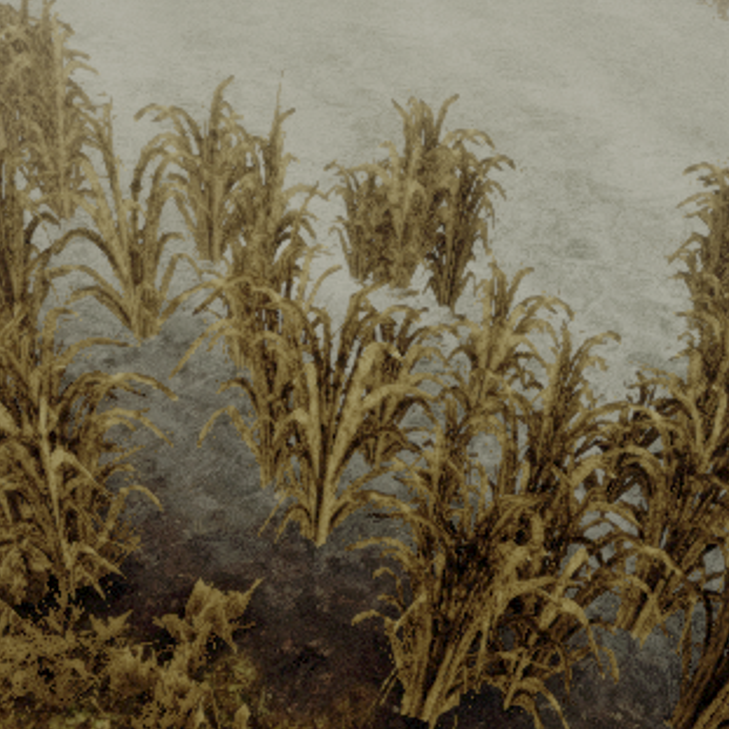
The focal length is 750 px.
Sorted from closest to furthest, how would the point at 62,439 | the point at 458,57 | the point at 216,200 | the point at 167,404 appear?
the point at 62,439
the point at 167,404
the point at 216,200
the point at 458,57

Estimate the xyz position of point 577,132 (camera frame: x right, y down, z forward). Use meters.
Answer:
(2.96, -3.22, 9.72)

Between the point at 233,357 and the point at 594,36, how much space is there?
10448 millimetres

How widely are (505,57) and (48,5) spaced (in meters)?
7.25

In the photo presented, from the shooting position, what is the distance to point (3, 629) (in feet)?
14.7

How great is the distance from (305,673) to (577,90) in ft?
30.8

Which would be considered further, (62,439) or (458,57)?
(458,57)

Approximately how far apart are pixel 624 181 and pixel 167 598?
6.99m

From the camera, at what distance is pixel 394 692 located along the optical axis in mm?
4317

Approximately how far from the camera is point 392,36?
11.7m

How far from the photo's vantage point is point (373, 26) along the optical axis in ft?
39.2

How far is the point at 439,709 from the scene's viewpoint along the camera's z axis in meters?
3.95

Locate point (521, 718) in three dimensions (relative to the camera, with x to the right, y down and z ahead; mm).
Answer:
(882, 1873, 4258)

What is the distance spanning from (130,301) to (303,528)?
2.24 metres

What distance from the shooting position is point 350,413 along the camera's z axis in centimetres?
414

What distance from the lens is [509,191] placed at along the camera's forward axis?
8.44m

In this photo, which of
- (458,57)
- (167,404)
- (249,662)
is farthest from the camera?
(458,57)

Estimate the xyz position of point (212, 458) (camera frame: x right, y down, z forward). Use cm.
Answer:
(-98, 59, 542)

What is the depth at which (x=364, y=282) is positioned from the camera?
22.9ft

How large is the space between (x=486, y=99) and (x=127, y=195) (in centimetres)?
522

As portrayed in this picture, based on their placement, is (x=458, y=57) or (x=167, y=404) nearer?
(x=167, y=404)

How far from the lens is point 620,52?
39.8ft

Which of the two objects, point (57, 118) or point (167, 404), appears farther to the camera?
point (57, 118)
